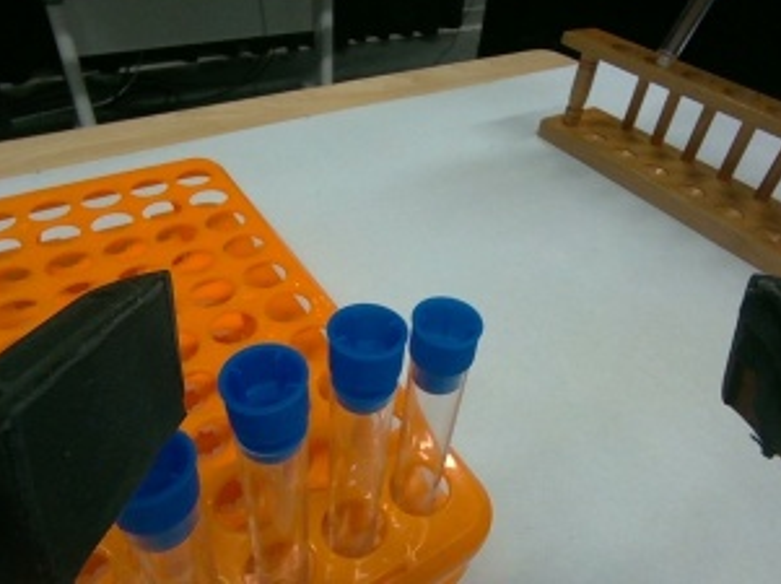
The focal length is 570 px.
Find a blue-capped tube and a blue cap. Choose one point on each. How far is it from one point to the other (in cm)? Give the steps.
Blue-capped tube: pixel (447, 325), depth ≈ 13.1 cm
Blue cap: pixel (367, 328), depth ≈ 11.6 cm
Gap in the image plane ≈ 1.8 cm
Depth gap = 13.1 − 11.6 = 1.5 cm
Total distance = √(gap in the image plane² + depth gap²) = √(1.8² + 1.5²) = 2.3 cm
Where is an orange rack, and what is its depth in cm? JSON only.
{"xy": [45, 242], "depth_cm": 24.3}
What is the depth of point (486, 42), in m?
1.60
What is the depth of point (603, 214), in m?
0.39
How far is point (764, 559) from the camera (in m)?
0.21
